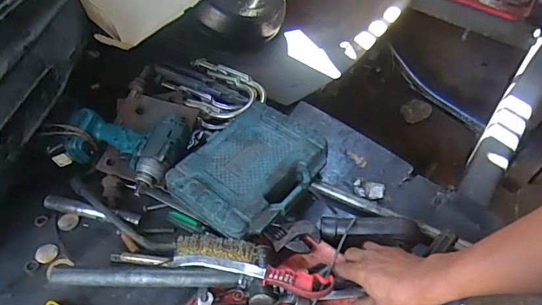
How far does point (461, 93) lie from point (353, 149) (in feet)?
3.95

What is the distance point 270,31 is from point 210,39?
16.3 cm

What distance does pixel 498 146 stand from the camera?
0.83 metres

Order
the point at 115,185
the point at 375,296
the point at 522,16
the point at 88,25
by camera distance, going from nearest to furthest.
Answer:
the point at 375,296 < the point at 115,185 < the point at 88,25 < the point at 522,16

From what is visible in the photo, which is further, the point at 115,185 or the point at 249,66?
the point at 249,66

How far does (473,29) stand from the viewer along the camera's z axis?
113.5cm

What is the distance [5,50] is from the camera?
60.5 cm

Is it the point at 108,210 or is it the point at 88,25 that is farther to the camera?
the point at 88,25

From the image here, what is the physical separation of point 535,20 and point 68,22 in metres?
1.21

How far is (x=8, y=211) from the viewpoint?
2.176 ft

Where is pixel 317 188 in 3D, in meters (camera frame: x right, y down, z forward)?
(0.082, 0.065, 0.720)

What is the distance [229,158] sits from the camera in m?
0.68

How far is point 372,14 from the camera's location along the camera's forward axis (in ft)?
4.11

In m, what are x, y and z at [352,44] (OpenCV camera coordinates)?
(0.215, -0.286, 1.079)

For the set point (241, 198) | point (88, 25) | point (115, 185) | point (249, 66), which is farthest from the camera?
point (249, 66)

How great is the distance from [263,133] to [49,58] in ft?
1.27

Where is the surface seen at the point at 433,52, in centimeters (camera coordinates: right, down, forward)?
(68.8, -42.6, 173.1)

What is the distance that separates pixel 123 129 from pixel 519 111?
82.5cm

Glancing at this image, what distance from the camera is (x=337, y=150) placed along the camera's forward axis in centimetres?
78.6

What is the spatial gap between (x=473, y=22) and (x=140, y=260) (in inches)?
41.49

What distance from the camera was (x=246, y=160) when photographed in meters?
0.68

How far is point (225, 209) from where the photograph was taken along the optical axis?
0.62m
